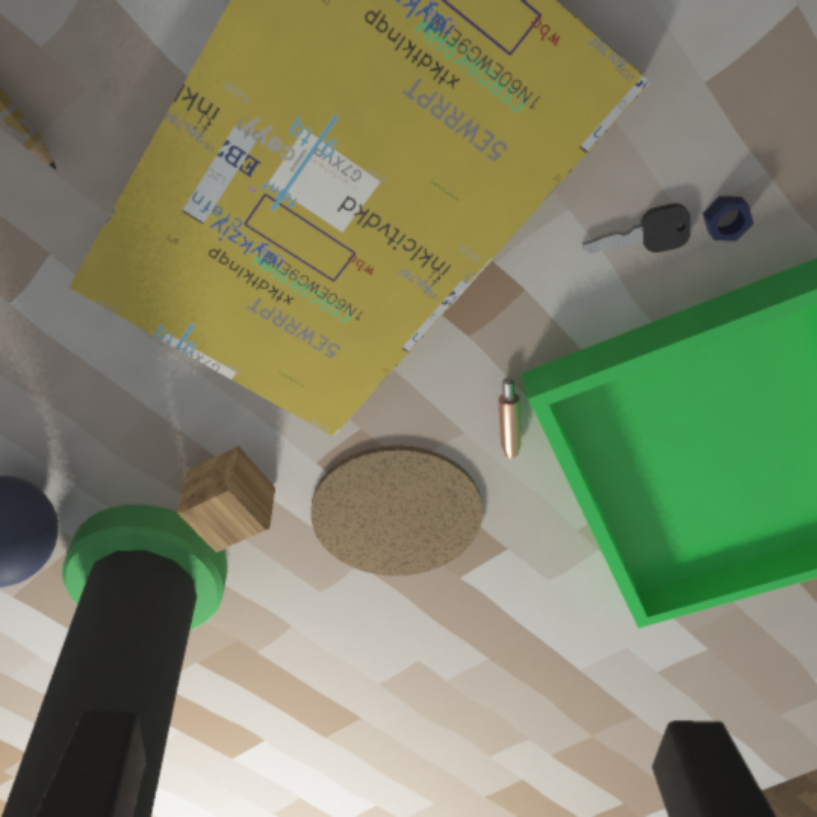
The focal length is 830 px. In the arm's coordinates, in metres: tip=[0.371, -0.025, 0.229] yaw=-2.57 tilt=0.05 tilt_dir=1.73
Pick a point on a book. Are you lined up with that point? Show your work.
Book: at (347, 182)
Going straight down, the gripper lands at: (383, 165)
Offset right in the picture ≈ -0.013 m
Offset up in the picture ≈ -0.008 m
Picture right, in the arm's axes = (cos(yaw), sin(yaw)) = (cos(-2.57), sin(-2.57)) = (-0.841, -0.541)
Picture up, in the arm's axes = (-sin(yaw), cos(yaw)) = (0.541, -0.841)
Move = offset right × picture right + offset up × picture up = -0.013 × (-0.841, -0.541) + (-0.008) × (0.541, -0.841) = (0.007, 0.014) m
New position = tip + move = (0.371, -0.025) + (0.007, 0.014) = (0.378, -0.011) m
Length of the move = √(0.007² + 0.014²) = 0.016 m
Lined up (within 0.02 m)? 0.016 < 0.02, so yes
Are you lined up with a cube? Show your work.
Cube: at (227, 500)
Going straight down, the gripper lands at: (383, 165)
Offset right in the picture ≈ -0.068 m
Offset up in the picture ≈ -0.160 m
Picture right, in the arm's axes = (cos(yaw), sin(yaw)) = (cos(-2.57), sin(-2.57)) = (-0.841, -0.541)
Picture up, in the arm's axes = (-sin(yaw), cos(yaw)) = (0.541, -0.841)
Move = offset right × picture right + offset up × picture up = -0.068 × (-0.841, -0.541) + (-0.160) × (0.541, -0.841) = (-0.029, 0.171) m
New position = tip + move = (0.371, -0.025) + (-0.029, 0.171) = (0.342, 0.146) m
Length of the move = √((-0.029)² + 0.171²) = 0.173 m
Lined up (within 0.02 m)? 0.173 ≥ 0.02, so no
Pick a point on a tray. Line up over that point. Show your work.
Tray: at (723, 445)
Going straight down, the gripper lands at: (383, 165)
Offset right in the picture ≈ 0.175 m
Offset up in the picture ≈ -0.141 m
Picture right, in the arm's axes = (cos(yaw), sin(yaw)) = (cos(-2.57), sin(-2.57)) = (-0.841, -0.541)
Picture up, in the arm's axes = (-sin(yaw), cos(yaw)) = (0.541, -0.841)
Move = offset right × picture right + offset up × picture up = 0.175 × (-0.841, -0.541) + (-0.141) × (0.541, -0.841) = (-0.223, 0.024) m
New position = tip + move = (0.371, -0.025) + (-0.223, 0.024) = (0.148, -0.001) m
Length of the move = √((-0.223)² + 0.024²) = 0.224 m
Lined up before moving (within 0.02 m)? 0.224 ≥ 0.02, so no
